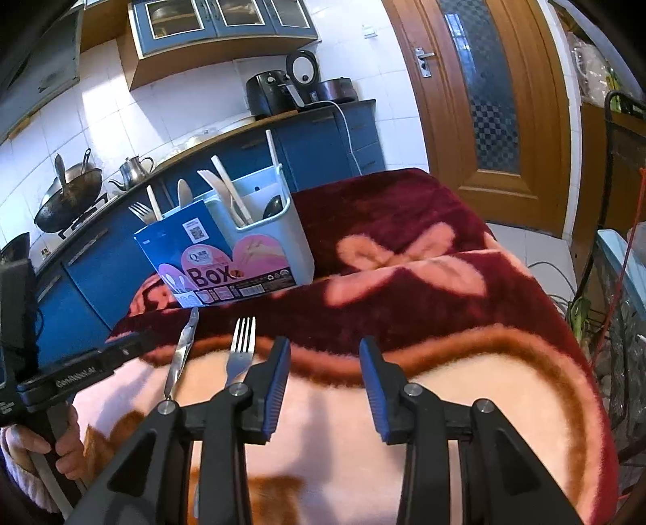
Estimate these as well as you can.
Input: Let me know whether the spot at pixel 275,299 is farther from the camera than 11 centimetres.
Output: Yes.
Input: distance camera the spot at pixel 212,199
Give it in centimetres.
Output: 19.1 centimetres.
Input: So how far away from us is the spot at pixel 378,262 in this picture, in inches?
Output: 10.7 inches.
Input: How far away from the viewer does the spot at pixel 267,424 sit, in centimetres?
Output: 6.9 centimetres.
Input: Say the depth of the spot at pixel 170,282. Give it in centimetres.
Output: 25.7 centimetres.
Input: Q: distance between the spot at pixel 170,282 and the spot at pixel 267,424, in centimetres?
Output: 25.5 centimetres.
